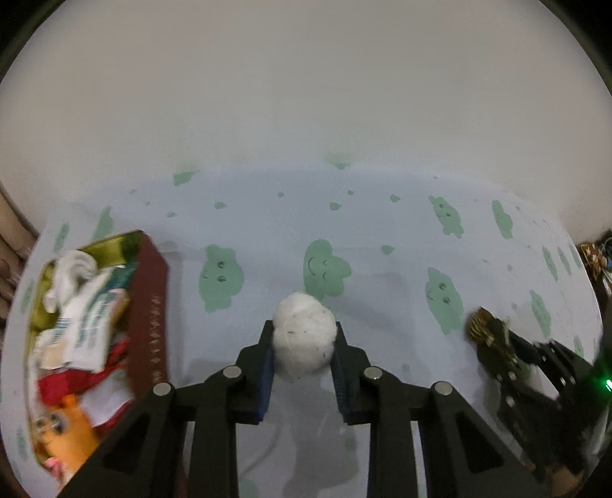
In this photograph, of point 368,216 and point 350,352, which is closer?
point 350,352

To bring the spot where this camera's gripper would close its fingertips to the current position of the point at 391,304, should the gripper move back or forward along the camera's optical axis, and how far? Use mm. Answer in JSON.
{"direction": "forward", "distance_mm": 66}

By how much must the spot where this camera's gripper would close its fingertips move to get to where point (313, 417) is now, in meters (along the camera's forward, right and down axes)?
(0.014, 0.010, 0.075)

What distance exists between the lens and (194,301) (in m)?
0.195

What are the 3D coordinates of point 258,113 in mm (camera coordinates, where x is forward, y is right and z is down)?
(239, -51, -184)

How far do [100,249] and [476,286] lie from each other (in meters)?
0.406

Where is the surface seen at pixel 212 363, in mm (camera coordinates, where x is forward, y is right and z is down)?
(165, -70, 77)

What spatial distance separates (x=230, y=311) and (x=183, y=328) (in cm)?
4.6

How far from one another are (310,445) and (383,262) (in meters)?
0.176

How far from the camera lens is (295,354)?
102 millimetres

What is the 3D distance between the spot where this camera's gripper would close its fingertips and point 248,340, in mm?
68

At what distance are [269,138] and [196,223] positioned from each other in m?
0.142

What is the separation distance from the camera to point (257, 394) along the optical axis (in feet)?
0.226

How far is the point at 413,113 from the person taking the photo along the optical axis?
23.1cm

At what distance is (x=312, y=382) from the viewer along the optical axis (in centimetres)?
16.0

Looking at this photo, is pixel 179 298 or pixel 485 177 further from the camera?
pixel 485 177

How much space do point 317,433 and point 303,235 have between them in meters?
0.182

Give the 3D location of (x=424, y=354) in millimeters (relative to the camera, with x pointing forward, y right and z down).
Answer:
(170, 104, 76)

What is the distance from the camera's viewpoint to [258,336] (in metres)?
0.180

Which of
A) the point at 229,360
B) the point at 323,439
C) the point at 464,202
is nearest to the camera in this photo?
the point at 323,439

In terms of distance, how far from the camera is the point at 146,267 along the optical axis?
0.165 metres

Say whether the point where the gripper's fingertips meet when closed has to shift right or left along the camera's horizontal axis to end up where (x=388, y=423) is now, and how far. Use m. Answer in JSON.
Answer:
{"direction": "right", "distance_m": 0.024}

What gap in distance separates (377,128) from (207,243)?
25.0 centimetres

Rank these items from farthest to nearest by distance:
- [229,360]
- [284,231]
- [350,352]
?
[284,231] → [229,360] → [350,352]

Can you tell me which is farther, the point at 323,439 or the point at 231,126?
the point at 231,126

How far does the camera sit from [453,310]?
0.192 m

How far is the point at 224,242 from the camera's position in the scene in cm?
23.2
